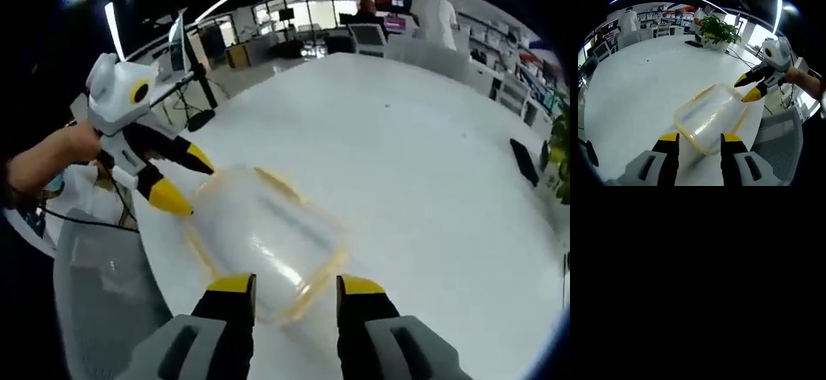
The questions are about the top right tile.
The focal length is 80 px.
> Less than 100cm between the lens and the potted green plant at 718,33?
yes
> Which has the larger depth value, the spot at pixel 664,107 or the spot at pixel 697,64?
the spot at pixel 697,64
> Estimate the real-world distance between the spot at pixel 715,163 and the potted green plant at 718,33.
77.7cm
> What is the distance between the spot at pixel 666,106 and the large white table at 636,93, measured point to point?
12.7cm
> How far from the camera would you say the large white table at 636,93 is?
21.6cm
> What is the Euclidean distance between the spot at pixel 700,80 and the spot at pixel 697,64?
12.5cm
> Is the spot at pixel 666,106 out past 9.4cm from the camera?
yes
